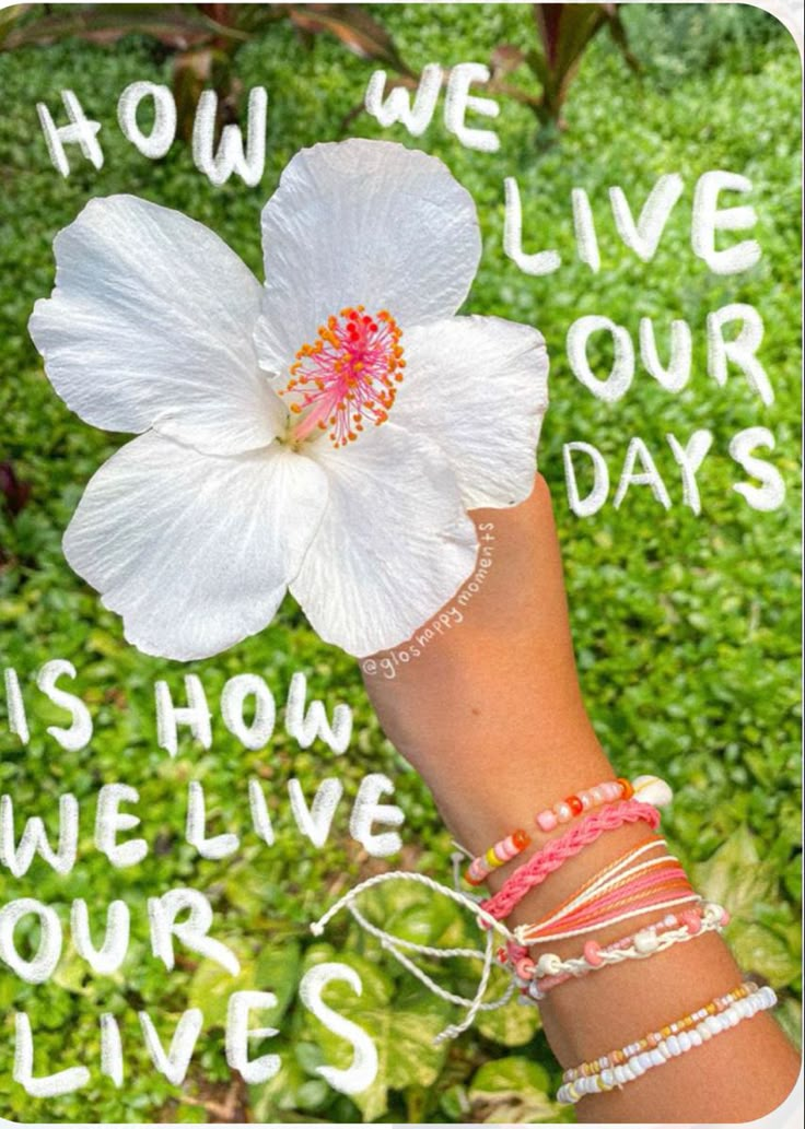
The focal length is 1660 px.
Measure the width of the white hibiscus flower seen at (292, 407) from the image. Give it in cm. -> Just about 13.4 cm.
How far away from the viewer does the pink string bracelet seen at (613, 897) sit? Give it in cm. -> Close to 44.3 cm.
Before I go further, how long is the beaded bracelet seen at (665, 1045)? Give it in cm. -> Maybe 6.4 cm.
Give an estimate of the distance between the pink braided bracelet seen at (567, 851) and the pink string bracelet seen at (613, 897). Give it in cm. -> Around 1.7 cm.
